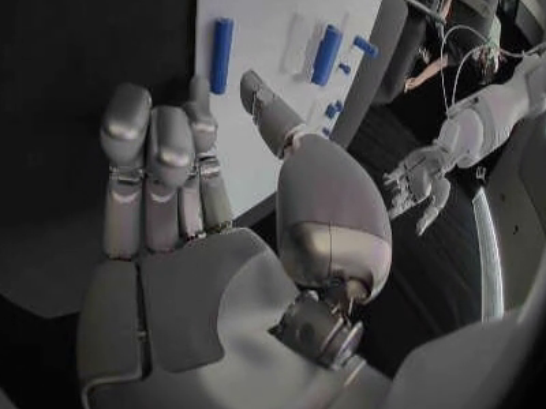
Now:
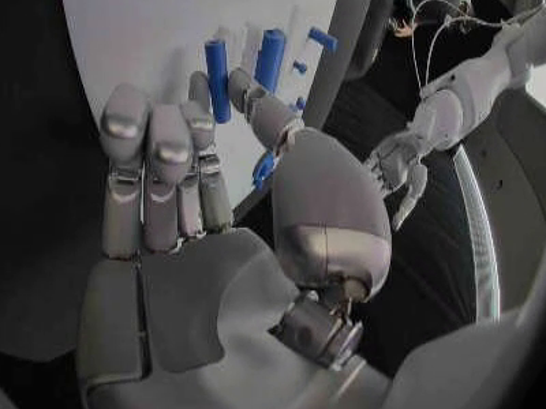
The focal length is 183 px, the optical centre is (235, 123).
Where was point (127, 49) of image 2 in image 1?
[235, 0]
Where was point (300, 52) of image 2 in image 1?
[346, 55]
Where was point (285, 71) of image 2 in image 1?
[334, 69]
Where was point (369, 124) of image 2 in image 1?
[392, 153]
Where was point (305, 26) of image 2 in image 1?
[351, 32]
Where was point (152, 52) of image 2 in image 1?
[250, 11]
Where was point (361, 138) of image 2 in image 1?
[382, 164]
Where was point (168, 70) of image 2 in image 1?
[258, 30]
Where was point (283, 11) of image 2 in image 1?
[338, 12]
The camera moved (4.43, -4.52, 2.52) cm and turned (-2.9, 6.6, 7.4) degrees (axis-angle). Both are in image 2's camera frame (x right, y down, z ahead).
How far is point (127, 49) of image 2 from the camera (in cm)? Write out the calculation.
In image 1: (235, 0)
Lens distortion: too large to triangulate
Depth ≈ 10.2 cm
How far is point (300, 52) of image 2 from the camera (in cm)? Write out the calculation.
In image 1: (346, 55)
Lens distortion: too large to triangulate
Depth ≈ 26.5 cm
